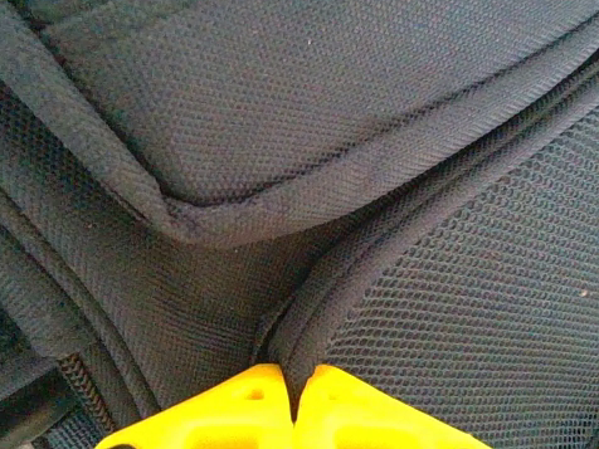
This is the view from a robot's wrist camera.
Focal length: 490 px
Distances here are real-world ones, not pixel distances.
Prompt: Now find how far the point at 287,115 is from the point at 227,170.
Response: 1.4 cm

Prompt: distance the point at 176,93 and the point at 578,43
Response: 9.4 cm

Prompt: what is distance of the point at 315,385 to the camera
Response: 8.2 cm

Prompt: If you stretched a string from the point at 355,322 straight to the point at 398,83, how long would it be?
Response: 4.4 cm

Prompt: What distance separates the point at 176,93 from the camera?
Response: 7.3 cm

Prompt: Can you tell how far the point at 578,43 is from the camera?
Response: 11.4 cm

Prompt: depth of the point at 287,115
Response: 8.1 cm

